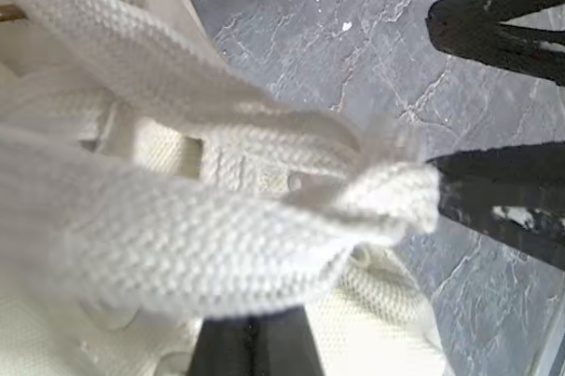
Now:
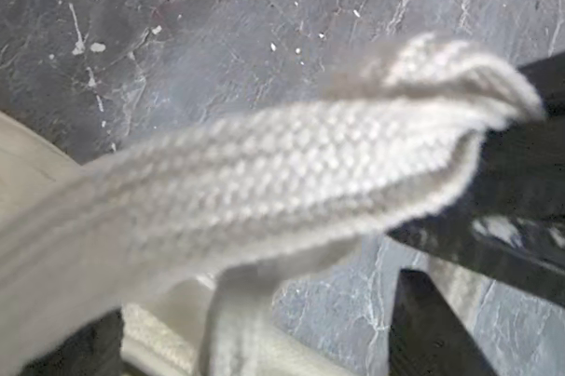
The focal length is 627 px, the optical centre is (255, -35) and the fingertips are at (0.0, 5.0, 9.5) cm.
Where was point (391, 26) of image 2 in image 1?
[399, 7]
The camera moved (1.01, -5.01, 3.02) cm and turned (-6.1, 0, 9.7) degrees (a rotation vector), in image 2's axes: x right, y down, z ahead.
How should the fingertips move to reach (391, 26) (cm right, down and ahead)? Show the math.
In image 1: (399, 7)
Lens distortion: small
With the camera's turn undone = (399, 7) rotated by (6.1, 0, -9.7) degrees = (398, -84)
Shift in y = -84 - 26 = -110 px
Pixels from centre = -84 - (-35) = -49 px
Depth = (focal length * move down - pixels from centre * move ahead) / shift = (627 * (-5.01) - (-49) * 3.02) / (-110) = (-3141.27 - (-147.98)) / (-110) = -2993.29 / (-110) = 27.2 cm
Right of the camera = (x - centre x) * depth / focal length = (391 - 255) * 27.2 / 627 = 5.9 cm
Down from the camera = (y - centre y) * depth / focal length = (26 - (-35)) * 27.2 / 627 = 2.6 cm
From the fingertips = (right, down, depth) - fingertips = (5.9, 2.6, 27.2) - (0.0, 5.0, 9.5) = (5.9, -2.4, 17.7) cm
Would closing now pinch that exact spot? no
